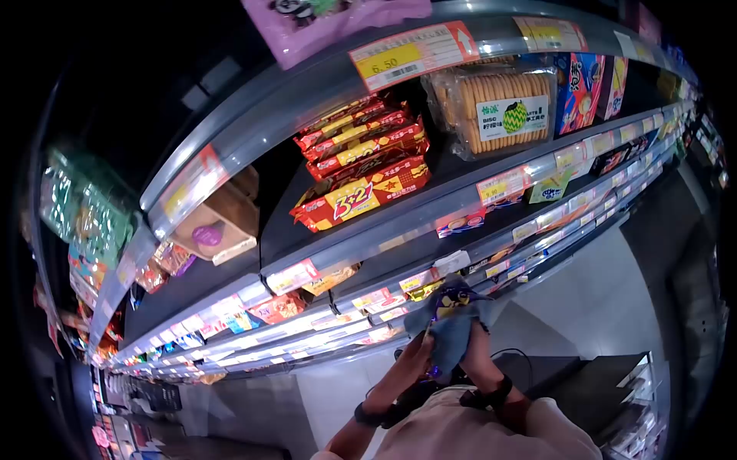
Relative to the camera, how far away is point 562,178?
40.4cm

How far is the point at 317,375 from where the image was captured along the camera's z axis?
1.601 m

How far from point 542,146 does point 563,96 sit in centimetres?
9.8

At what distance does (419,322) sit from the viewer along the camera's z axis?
43.8cm

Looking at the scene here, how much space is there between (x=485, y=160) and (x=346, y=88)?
0.252 m

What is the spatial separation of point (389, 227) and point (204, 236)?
1.083ft

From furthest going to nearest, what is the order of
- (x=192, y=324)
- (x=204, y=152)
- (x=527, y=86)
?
(x=192, y=324), (x=527, y=86), (x=204, y=152)

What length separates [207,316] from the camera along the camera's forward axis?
0.403 m

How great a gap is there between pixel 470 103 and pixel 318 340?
3.267 feet

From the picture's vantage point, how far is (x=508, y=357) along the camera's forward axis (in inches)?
45.33

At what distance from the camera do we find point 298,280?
36.7 cm

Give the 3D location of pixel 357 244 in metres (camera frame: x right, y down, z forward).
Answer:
(-0.026, -0.003, 0.342)

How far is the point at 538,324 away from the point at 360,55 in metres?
1.563

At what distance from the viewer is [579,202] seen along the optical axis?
47.1 centimetres

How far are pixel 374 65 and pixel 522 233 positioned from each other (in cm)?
53.4

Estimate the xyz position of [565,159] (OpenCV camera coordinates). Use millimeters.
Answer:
(316, -146, 280)

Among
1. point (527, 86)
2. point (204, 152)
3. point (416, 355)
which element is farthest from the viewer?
point (416, 355)

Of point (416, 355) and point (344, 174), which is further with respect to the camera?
point (416, 355)

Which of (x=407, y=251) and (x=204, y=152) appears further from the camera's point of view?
(x=407, y=251)

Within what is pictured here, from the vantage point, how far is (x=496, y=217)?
52.8cm

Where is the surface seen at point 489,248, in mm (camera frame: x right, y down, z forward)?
(269, 4, 520)

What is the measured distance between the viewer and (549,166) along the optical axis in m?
0.290
